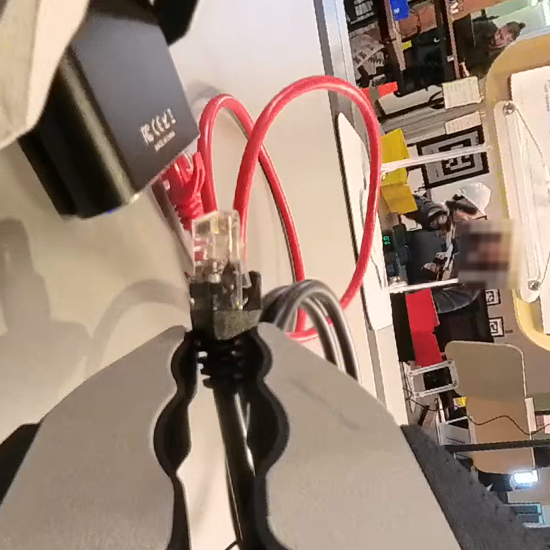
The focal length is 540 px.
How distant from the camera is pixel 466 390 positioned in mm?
2008

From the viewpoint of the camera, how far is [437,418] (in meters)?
2.229

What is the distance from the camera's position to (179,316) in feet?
0.691

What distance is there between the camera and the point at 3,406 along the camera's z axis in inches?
4.76

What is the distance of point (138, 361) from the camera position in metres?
0.109

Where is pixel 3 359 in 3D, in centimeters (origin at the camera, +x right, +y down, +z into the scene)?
(-6.7, 2.2, 12.5)

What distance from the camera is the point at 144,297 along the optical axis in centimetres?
18.9

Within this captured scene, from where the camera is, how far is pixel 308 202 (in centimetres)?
43.0

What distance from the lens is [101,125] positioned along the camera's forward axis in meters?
0.151

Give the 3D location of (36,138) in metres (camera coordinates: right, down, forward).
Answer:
(-0.068, -0.037, 0.156)

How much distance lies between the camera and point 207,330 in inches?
4.73

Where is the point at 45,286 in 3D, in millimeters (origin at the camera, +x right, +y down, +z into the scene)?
(-64, 5, 145)
